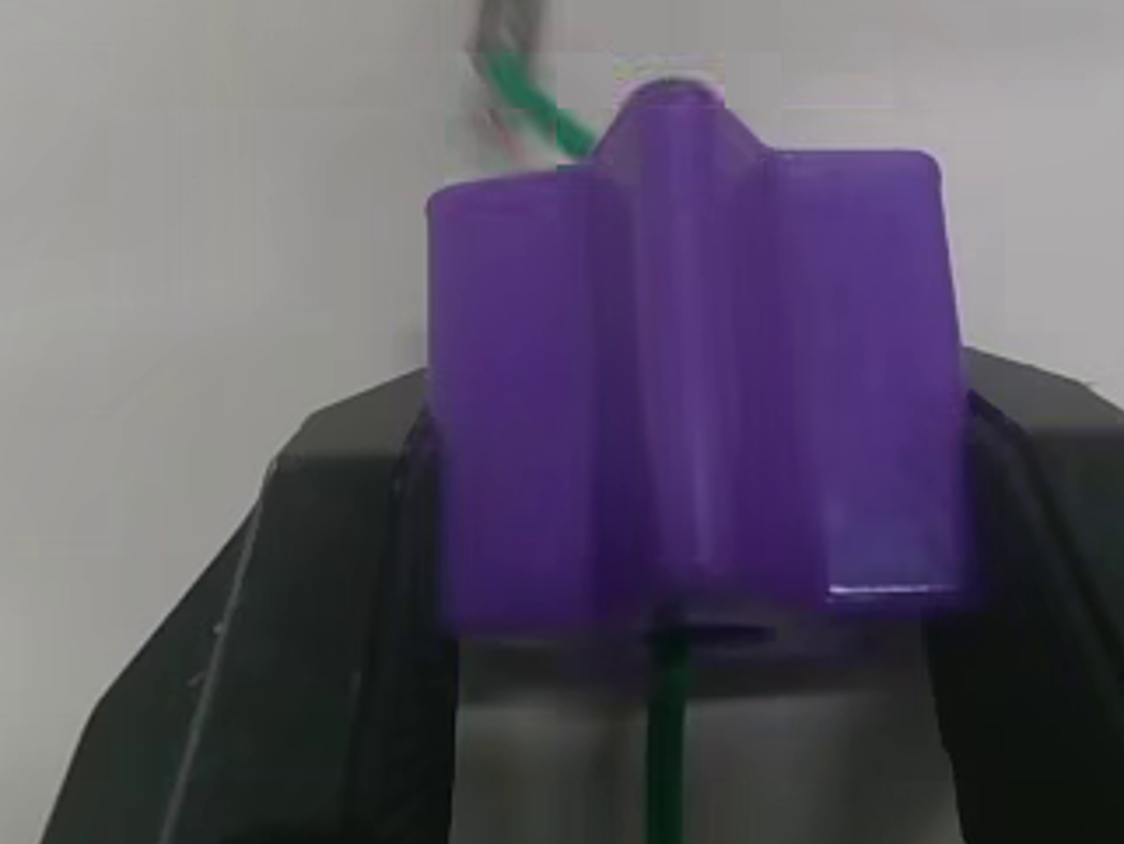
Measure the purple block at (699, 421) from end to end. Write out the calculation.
True span ~ 3.0 cm
Edge pixels: (679, 81), (711, 623)
Span in pixels = sqrt((711 - 679)**2 + (623 - 81)**2) = 543 px
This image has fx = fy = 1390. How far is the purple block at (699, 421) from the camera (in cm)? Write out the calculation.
Distance = focal length * true span / span in pixels = 1390 * 3.0 / 543 = 7.7 cm
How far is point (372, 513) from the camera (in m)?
0.07
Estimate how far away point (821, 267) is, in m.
0.08
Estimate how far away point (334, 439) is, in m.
0.08
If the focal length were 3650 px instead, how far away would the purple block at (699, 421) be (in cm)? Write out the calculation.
Distance = focal length * true span / span in pixels = 3650 * 3.0 / 543 = 20.2 cm
